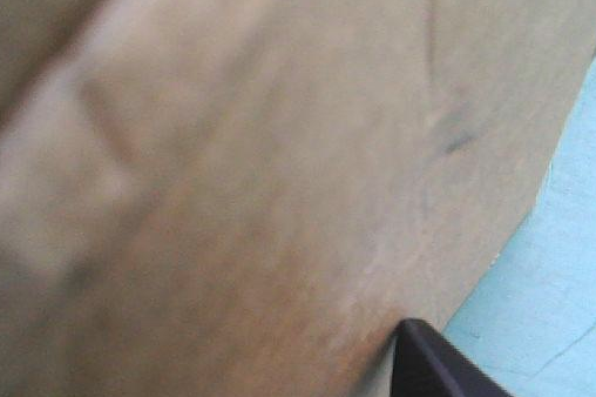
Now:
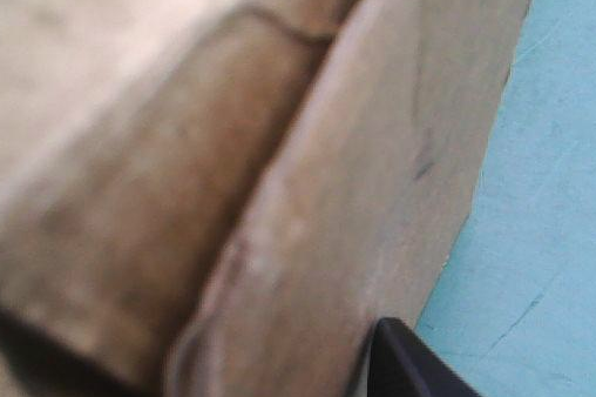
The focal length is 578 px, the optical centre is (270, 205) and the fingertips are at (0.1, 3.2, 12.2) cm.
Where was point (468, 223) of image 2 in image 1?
[529, 221]
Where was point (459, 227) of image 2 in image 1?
[516, 224]
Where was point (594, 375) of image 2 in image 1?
out of view
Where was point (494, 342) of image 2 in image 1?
[548, 360]
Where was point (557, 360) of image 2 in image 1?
out of view
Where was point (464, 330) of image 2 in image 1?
[513, 343]
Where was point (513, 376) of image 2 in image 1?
out of view
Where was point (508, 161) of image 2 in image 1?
[584, 153]
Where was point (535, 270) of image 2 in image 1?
out of view
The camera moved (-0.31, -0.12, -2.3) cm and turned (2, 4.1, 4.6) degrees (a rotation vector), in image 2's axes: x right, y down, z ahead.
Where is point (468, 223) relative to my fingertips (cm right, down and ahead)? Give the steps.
Match in image 1: (529, 221)
Lens distortion: small
Without the rotation = (529, 221) rotated by (-2, -4.1, -4.6) degrees = (482, 222)
Parallax in x = 482 − 468 = 14 px
Pixels from centre = 482 − 270 = 212 px
Depth = (focal length × move right − pixels from centre × move ahead) ÷ parallax = (578 × (-0.31) − 212 × (-2.3)) ÷ 14 = (-179.18 − (-487.6)) ÷ 14 = 308.42 ÷ 14 = 22.0 cm
Right of the camera = (x − centre x) × depth ÷ focal length = (468 − 270) × 22.0 ÷ 578 = 7.5 cm
Down from the camera = (y − centre y) × depth ÷ focal length = (223 − 205) × 22.0 ÷ 578 = 0.7 cm
From the fingertips = (right, down, depth) − fingertips = (7.5, 0.7, 22.0) − (0.1, 3.2, 12.2) = (7.4, -2.5, 9.8) cm
Between the fingers? no
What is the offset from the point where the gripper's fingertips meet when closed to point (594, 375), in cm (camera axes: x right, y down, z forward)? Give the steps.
Match in image 1: out of view, so can't triangulate
Estimated depth ≈ 19.5 cm
Right of the camera = (x − centre x) × depth ÷ focal length = (594 − 270) × 19.5 ÷ 578 = 10.9 cm
Down from the camera = (y − centre y) × depth ÷ focal length = (375 − 205) × 19.5 ÷ 578 = 5.7 cm
From the fingertips = (right, down, depth) − fingertips = (10.9, 5.7, 19.5) − (0.1, 3.2, 12.2) = (10.8, 2.5, 7.3) cm
Between the fingers? no
